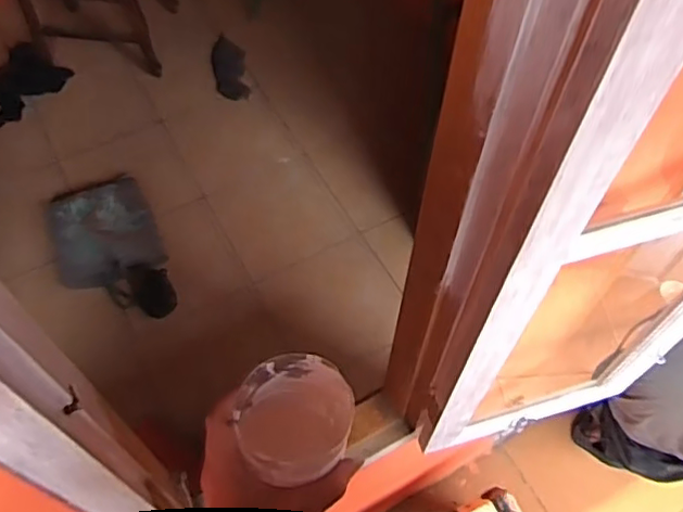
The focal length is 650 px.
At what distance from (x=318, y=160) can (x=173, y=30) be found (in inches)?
31.46

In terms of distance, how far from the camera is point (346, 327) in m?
2.143

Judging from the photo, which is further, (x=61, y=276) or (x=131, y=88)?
(x=131, y=88)

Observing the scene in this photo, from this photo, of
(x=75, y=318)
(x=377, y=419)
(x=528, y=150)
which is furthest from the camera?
(x=75, y=318)

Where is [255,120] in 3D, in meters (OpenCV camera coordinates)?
(-0.311, -0.490, 2.368)

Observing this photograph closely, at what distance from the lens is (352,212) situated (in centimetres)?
230.2

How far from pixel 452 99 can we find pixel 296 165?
5.905 feet

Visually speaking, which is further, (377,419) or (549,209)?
(377,419)

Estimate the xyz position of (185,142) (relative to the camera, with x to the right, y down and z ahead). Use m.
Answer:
(-0.578, -0.419, 2.413)

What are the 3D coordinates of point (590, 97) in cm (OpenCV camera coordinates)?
(15.7, -10.0, 41.1)

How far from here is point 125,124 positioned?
2.448 meters

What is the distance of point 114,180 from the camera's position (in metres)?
2.195

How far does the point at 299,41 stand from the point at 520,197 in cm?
206.9

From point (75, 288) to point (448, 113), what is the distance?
1742 millimetres

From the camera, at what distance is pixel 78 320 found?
6.588 feet

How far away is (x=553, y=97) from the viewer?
45.5 centimetres

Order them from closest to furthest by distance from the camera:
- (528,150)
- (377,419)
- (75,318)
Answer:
(528,150), (377,419), (75,318)

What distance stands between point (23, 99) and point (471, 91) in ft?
7.572

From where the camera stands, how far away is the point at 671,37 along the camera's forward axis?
38.3 centimetres

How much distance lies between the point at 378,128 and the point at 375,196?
0.261m

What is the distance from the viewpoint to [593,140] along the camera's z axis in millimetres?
451

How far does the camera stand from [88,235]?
2100 millimetres

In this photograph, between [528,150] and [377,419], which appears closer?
[528,150]
